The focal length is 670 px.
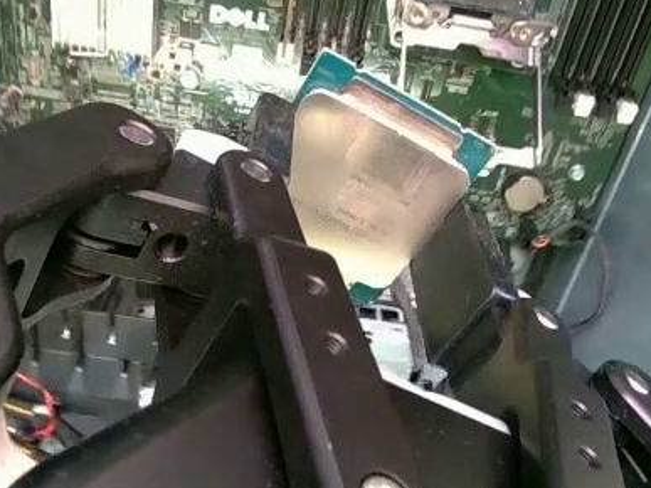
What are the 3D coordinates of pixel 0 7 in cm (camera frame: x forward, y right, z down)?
(28.7, -14.3, -10.4)

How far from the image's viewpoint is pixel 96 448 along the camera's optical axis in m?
0.06

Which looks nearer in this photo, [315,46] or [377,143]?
[377,143]

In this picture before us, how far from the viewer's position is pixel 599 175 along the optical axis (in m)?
0.34

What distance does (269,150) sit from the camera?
124 millimetres

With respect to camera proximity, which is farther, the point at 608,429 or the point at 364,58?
the point at 364,58

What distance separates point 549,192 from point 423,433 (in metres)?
0.28

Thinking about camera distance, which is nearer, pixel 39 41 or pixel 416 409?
pixel 416 409

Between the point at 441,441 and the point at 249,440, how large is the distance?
1.07 inches

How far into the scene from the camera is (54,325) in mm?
291

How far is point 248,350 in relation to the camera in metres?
0.08

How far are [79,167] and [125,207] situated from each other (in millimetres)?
11

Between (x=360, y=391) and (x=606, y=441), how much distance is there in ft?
0.13

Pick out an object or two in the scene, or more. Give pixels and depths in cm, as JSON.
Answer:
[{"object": "cpu", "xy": [367, 180], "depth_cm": 14.6}]

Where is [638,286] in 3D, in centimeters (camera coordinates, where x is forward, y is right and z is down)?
(30.4, 14.1, 1.9)

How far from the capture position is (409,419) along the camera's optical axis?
84 millimetres

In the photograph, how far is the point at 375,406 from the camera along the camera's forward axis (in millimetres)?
72

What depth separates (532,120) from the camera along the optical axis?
1.048ft
